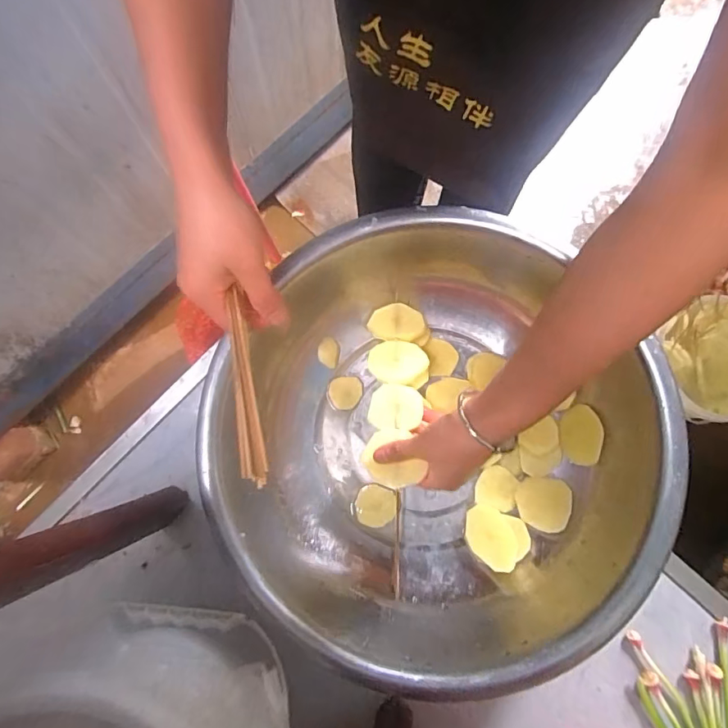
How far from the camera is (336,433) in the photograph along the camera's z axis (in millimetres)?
505

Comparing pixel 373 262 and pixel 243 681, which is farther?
pixel 373 262

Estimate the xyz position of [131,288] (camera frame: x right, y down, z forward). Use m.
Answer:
(-0.495, -0.162, 0.997)

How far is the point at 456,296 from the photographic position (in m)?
0.506

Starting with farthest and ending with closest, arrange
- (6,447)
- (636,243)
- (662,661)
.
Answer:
(6,447), (662,661), (636,243)

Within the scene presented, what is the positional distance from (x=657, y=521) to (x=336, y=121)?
1.093m

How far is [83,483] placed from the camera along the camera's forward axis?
50.6 centimetres

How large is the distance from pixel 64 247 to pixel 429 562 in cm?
75.9

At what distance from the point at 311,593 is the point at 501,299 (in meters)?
0.352

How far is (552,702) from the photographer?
467mm

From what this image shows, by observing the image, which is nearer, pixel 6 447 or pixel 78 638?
pixel 78 638

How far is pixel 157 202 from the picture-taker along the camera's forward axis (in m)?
0.888

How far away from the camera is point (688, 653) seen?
0.456 metres

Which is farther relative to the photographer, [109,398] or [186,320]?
[109,398]

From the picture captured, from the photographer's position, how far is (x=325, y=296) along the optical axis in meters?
0.498

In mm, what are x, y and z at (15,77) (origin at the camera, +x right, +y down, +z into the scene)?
(-411, -339, 553)

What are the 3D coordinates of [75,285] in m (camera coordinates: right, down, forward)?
(-0.535, -0.145, 0.866)

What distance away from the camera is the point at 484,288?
0.497 metres

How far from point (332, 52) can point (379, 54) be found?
1.760ft

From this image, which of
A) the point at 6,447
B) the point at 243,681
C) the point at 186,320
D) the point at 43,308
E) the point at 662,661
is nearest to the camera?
the point at 243,681

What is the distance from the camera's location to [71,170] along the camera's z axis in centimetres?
69.5

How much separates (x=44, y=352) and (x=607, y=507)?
102.0cm

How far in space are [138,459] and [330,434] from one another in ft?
0.693
